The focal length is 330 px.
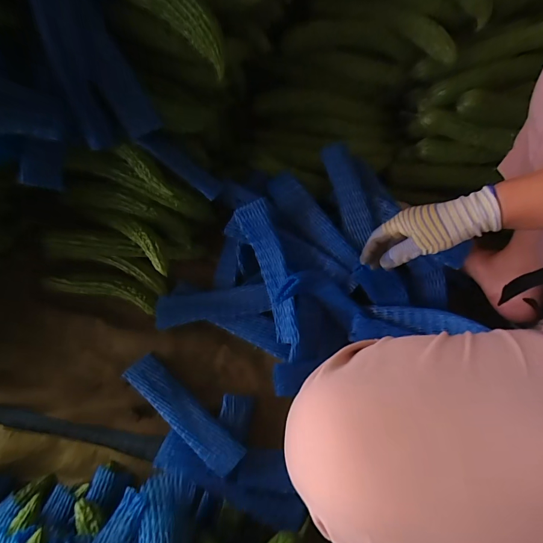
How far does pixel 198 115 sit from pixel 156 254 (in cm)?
22.9

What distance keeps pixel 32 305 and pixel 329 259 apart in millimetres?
535

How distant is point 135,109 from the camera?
0.474m

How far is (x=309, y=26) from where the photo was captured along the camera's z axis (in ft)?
1.908

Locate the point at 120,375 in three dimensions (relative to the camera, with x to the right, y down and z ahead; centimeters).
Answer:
(-26.3, 18.2, 58.3)

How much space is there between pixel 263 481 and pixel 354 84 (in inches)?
27.80

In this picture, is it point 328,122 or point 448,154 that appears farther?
point 328,122

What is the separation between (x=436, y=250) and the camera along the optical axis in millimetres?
390

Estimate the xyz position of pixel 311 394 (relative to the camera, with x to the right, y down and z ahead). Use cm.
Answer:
(3.1, 9.6, 26.0)

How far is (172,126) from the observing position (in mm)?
527

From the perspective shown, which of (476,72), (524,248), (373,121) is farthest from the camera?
(373,121)

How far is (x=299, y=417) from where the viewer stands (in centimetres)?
26.1

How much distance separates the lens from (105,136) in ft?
1.569

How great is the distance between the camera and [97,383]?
0.578 meters

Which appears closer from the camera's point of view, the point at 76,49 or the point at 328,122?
the point at 76,49

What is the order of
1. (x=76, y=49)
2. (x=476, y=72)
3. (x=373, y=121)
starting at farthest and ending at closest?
1. (x=373, y=121)
2. (x=476, y=72)
3. (x=76, y=49)

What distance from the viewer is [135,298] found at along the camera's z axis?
1.944 feet

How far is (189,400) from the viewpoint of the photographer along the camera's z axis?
21.92 inches

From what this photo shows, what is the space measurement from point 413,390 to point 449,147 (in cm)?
50.0

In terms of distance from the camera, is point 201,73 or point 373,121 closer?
point 201,73

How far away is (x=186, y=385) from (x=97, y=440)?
0.167m

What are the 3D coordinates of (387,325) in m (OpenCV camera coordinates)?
(0.191, 0.089, 0.551)

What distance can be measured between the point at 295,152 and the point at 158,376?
470mm
